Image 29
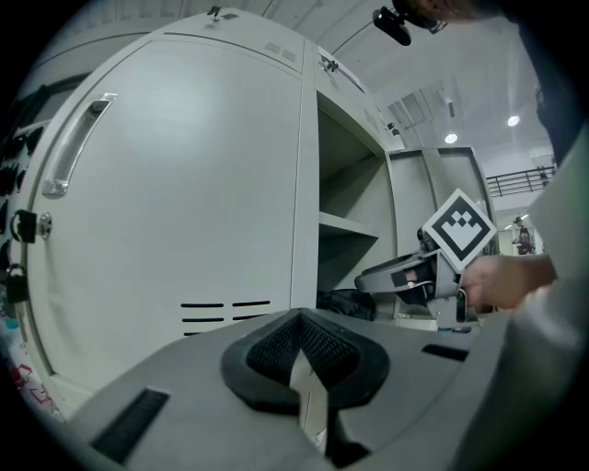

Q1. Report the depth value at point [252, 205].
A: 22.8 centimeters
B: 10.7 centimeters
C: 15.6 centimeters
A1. B: 10.7 centimeters

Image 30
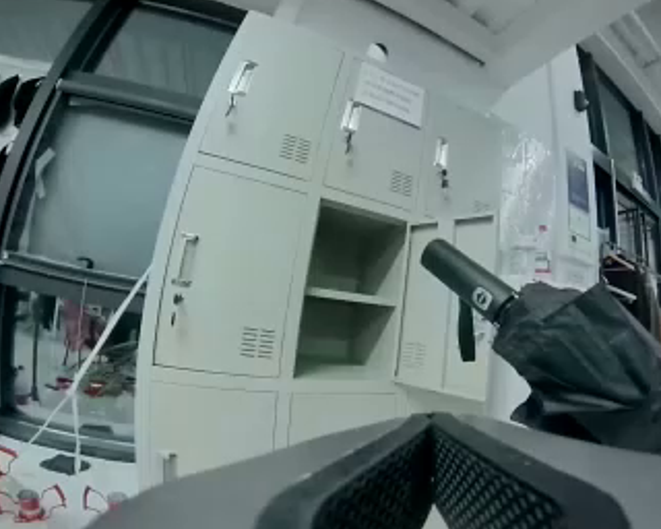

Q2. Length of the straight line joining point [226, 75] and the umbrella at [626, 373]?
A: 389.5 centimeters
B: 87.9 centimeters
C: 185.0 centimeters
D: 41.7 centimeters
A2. B: 87.9 centimeters

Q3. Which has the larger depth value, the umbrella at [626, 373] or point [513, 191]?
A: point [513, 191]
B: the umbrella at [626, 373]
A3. A: point [513, 191]

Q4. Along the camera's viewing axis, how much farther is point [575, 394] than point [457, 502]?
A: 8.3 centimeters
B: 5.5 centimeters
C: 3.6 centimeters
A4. B: 5.5 centimeters

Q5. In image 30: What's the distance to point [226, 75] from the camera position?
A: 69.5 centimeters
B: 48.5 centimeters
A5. A: 69.5 centimeters

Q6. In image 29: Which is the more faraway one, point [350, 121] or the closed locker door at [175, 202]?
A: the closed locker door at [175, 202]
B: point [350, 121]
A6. B: point [350, 121]

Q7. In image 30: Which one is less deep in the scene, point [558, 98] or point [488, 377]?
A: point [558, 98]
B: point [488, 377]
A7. B: point [488, 377]

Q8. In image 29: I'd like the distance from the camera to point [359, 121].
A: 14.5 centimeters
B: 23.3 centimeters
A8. B: 23.3 centimeters

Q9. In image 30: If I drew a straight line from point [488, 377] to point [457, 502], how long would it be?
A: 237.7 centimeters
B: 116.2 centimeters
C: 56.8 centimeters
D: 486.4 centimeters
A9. C: 56.8 centimeters

